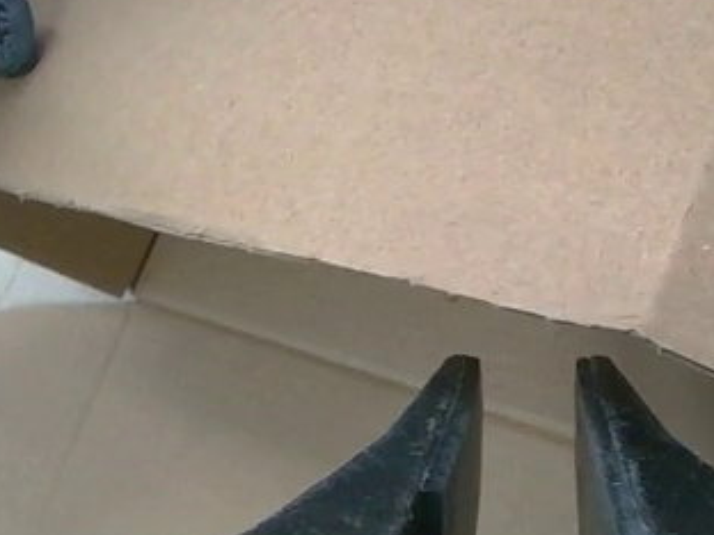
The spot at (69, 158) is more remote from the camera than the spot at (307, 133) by 2.3 centimeters.
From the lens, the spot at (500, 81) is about 11.2 centimeters away.
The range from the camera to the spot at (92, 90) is 15.0 centimeters.
